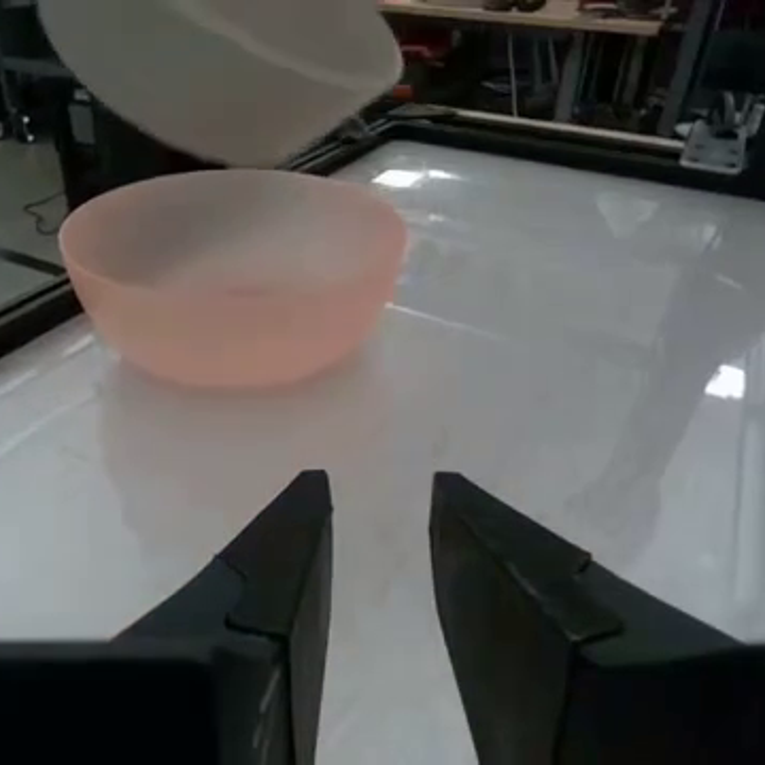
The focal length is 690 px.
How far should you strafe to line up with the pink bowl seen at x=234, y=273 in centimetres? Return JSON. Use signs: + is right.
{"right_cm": -7.1}
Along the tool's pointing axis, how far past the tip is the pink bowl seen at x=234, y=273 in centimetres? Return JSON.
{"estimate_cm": 33.0}
